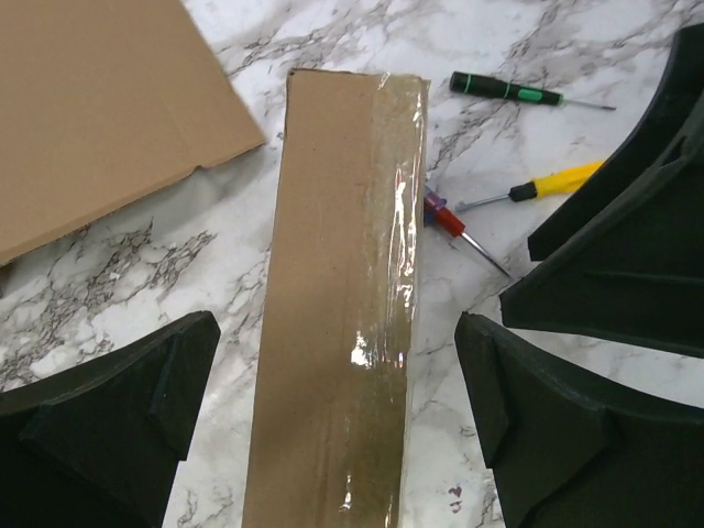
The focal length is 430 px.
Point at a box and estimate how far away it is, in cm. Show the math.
Position in the image: (330, 330)
Opposite edges: (266, 296), (415, 308)
Size in the image = √((415 − 266)² + (308 − 296)²) = 149 px
Physical size ≈ 6.1 cm
Depth = focal length × physical size ÷ size in the image = 430 × 6.1 ÷ 149 = 17.6 cm
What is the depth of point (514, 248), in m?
0.36
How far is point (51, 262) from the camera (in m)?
0.36
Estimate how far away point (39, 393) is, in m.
0.08
